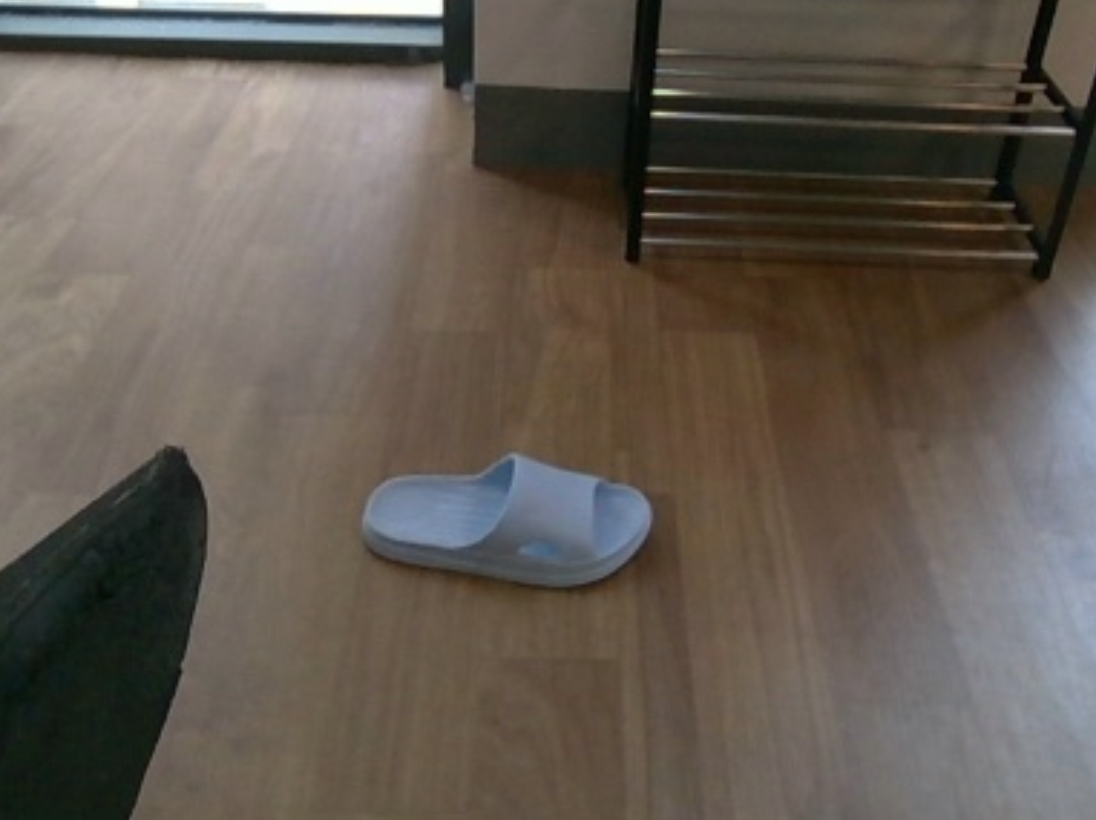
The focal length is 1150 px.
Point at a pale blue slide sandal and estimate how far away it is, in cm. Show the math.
Location: (536, 522)
Edge pixels: (371, 493), (643, 539)
Span in the image = sqrt((643 - 371)**2 + (539 - 493)**2) = 276 px
Physical span ~ 21.3 cm
Depth = focal length * physical span / span in the image = 1150 * 21.3 / 276 = 88.8 cm
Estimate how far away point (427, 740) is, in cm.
73.0
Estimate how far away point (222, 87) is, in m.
1.616
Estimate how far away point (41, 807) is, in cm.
7.6
